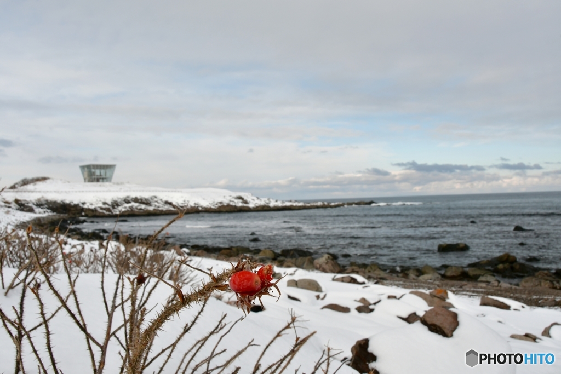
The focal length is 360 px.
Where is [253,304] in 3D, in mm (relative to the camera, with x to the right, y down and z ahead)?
(-47, 202, 619)

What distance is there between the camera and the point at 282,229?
1324 inches

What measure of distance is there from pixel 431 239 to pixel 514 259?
851cm

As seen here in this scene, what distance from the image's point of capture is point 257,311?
3.50 m

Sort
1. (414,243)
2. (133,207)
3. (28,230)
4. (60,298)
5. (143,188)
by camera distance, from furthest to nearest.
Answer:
(143,188), (133,207), (414,243), (60,298), (28,230)

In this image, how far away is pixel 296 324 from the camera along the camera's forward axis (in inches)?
151

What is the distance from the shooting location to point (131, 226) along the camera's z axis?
111ft

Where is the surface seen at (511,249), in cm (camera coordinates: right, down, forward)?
(1319, 357, 2055)

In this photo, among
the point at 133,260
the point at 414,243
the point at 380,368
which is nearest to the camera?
the point at 380,368

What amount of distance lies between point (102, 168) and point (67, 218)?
33426 millimetres

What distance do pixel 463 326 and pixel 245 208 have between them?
6026 centimetres

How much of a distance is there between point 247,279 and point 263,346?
7.79ft

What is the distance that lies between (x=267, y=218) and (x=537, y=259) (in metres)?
33.9

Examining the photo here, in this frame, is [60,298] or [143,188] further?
[143,188]

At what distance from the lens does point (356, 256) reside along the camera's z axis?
61.9 feet

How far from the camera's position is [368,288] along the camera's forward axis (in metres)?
8.08

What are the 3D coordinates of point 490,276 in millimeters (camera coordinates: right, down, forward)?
(7884, 3371, 13500)

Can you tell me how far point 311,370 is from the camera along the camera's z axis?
8.22 feet

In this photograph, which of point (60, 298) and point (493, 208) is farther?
point (493, 208)

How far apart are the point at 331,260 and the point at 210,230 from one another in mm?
18857

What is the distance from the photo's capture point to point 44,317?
1.22 m

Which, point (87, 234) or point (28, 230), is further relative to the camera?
point (87, 234)

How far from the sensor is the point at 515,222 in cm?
3516
